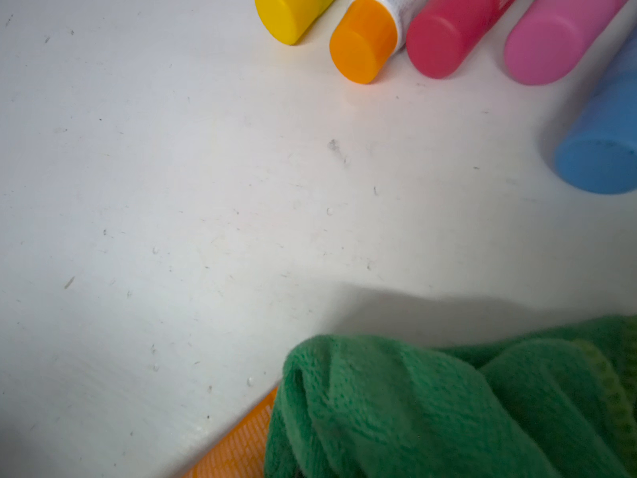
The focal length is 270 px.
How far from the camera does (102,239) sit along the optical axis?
5.81 inches

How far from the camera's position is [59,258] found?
0.498 feet

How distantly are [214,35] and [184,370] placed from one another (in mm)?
175

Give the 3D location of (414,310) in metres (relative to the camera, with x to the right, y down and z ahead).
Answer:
(0.038, 0.026, 0.105)

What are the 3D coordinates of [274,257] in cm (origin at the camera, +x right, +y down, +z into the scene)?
(-2.0, 0.8, 12.2)

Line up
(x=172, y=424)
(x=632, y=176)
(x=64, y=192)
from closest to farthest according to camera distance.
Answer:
(x=632, y=176) → (x=172, y=424) → (x=64, y=192)

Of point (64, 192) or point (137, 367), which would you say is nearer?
point (137, 367)

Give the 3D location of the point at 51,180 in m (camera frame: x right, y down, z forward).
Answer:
(-0.162, -0.033, 0.168)

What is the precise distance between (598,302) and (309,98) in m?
0.14

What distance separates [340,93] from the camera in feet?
0.44

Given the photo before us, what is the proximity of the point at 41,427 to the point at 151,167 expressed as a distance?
0.416 feet

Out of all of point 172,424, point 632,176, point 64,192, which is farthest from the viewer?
point 64,192

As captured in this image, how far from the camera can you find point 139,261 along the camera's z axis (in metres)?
0.14

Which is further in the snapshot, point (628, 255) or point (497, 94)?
point (497, 94)

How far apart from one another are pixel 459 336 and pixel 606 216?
70mm

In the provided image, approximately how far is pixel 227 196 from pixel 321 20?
10.6cm

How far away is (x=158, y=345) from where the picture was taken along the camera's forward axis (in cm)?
12.6

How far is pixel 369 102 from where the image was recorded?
0.427ft

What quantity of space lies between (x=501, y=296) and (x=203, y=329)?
0.410 feet

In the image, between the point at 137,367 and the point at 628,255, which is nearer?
the point at 628,255

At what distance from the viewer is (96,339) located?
0.440ft

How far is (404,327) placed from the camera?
4.10 inches

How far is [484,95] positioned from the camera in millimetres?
118
